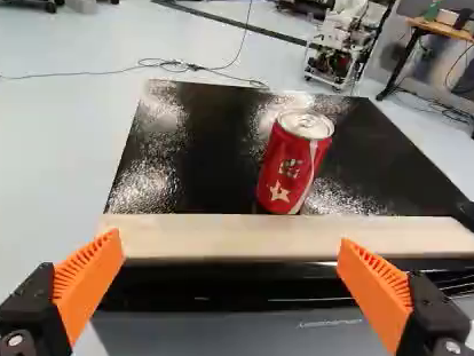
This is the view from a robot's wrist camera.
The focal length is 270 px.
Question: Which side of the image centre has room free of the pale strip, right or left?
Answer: right

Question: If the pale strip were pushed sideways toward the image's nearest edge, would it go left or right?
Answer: left

